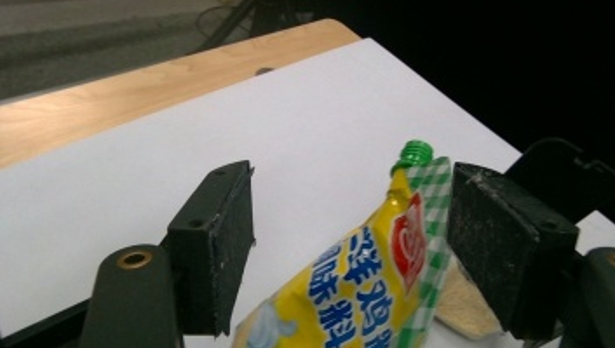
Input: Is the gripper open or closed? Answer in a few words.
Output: The gripper is open.
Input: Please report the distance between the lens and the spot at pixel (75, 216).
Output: 11.6 inches
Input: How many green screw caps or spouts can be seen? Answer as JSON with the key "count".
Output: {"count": 1}
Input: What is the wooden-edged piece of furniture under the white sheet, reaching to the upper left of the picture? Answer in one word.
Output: Table
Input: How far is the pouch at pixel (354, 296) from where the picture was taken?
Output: 6.9 inches
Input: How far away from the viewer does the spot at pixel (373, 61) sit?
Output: 23.8 inches
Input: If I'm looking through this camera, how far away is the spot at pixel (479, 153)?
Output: 21.2 inches
